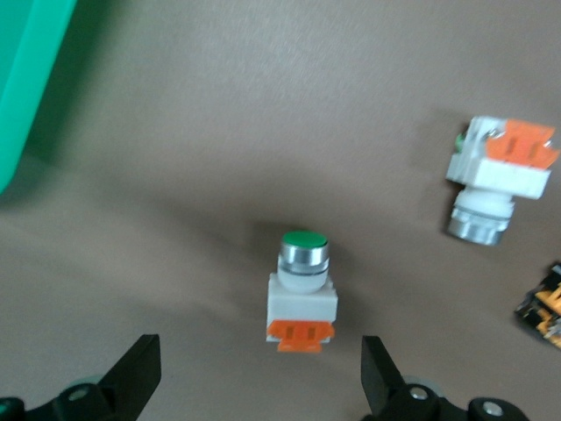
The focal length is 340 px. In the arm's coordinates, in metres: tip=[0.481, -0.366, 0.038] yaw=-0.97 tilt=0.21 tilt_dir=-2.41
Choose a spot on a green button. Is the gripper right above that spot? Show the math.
Green button: pixel (301, 239)
Where the gripper would land: (264, 294)
Error right in the image ≈ 0.022 m
Error up in the image ≈ 0.039 m
Image right, in the arm's axes = (cos(yaw), sin(yaw)) = (cos(-0.97), sin(-0.97)) = (0.565, -0.825)
Image up, in the arm's axes = (-sin(yaw), cos(yaw)) = (0.825, 0.565)
Move = error right × image right + error up × image up = 0.022 × (0.565, -0.825) + 0.039 × (0.825, 0.565) = (0.045, 0.004) m
Target = tip + move = (0.481, -0.366) + (0.045, 0.004) = (0.526, -0.362) m
Distance to move = √(0.045² + 0.004²) = 0.045 m
Lined up (within 0.02 m)? 0.045 ≥ 0.02, so no
